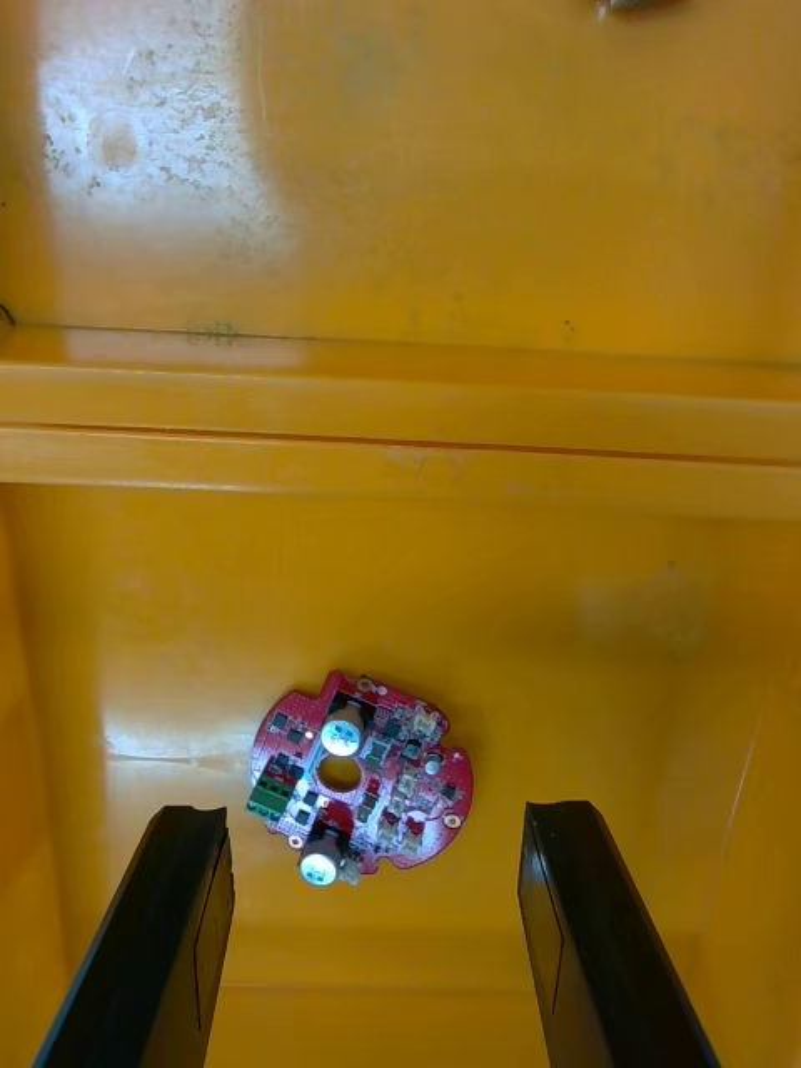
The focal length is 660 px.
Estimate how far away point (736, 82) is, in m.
0.198
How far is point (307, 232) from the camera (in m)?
0.211
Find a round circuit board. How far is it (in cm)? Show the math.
Position in the image: (403, 786)
Opposite edges: (290, 693), (425, 862)
Apparent size = √((425 − 290)² + (862 − 693)²) = 216 px
True size ≈ 9.3 cm
Distance = focal length × true size / apparent size = 660 × 9.3 / 216 = 28.4 cm
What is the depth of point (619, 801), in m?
0.286
